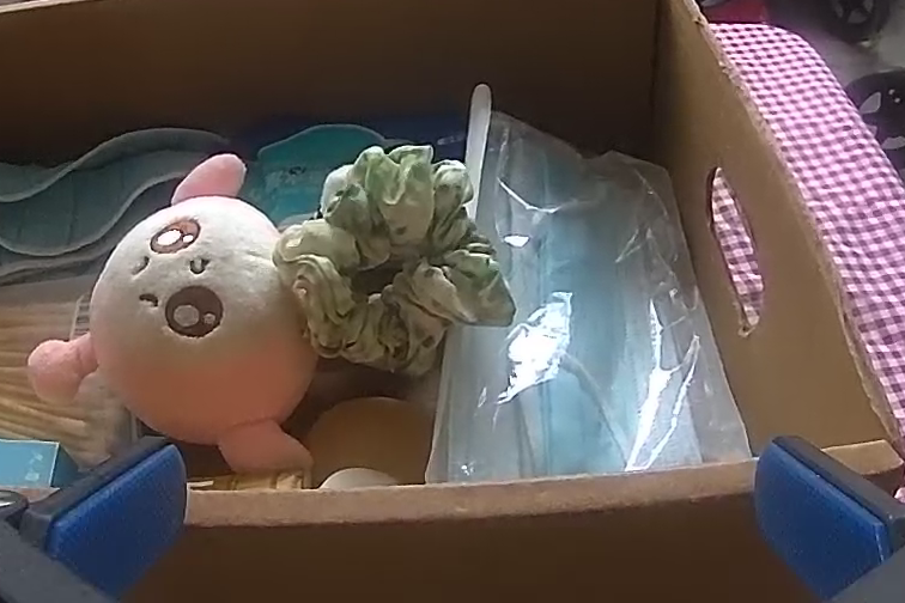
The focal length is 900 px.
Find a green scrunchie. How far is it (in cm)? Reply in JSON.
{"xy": [401, 261], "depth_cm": 32.5}
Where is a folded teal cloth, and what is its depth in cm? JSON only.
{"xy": [48, 207], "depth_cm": 39.3}
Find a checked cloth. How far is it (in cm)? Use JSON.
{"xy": [899, 279], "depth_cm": 39.0}
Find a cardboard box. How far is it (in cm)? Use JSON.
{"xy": [480, 566], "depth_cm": 19.9}
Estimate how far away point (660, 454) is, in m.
0.310
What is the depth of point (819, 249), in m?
0.247
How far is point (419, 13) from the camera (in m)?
0.394
